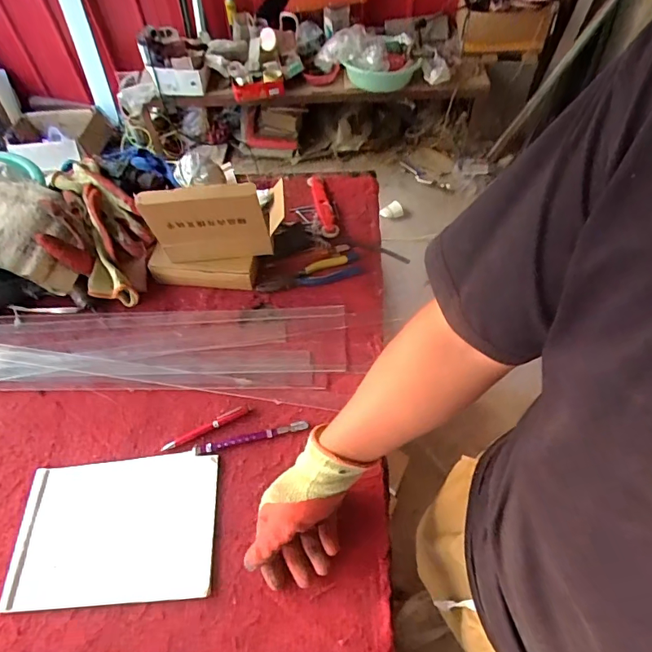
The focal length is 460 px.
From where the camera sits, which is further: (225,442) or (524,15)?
(524,15)

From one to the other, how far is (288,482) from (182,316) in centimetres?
38.8

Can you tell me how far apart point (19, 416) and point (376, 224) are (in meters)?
0.710

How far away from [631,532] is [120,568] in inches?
23.19

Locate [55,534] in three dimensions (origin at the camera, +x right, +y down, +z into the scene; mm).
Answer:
(-368, 284, 623)

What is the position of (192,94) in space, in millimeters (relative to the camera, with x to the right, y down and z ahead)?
(-739, -1287, 2535)

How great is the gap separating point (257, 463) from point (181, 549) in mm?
144

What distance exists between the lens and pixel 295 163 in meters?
2.625

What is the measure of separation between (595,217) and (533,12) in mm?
2652

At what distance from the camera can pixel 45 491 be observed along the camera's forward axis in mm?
653

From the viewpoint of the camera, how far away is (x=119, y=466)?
66.8 centimetres

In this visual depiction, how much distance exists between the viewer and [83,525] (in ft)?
2.070

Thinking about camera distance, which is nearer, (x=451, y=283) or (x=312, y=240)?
(x=451, y=283)

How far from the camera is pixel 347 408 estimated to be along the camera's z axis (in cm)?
51.3

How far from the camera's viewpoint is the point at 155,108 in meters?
2.437

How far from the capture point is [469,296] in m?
0.378

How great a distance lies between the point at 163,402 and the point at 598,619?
24.28 inches

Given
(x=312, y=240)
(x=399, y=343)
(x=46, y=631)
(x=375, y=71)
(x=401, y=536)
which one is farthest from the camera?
(x=375, y=71)

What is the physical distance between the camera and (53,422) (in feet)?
2.360

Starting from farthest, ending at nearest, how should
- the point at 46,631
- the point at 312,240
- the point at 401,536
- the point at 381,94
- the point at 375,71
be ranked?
the point at 381,94, the point at 375,71, the point at 401,536, the point at 312,240, the point at 46,631

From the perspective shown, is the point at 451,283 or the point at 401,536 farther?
the point at 401,536

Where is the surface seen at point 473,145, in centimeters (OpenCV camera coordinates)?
(85.8, -104.7, 264.9)

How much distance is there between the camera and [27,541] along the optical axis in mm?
617
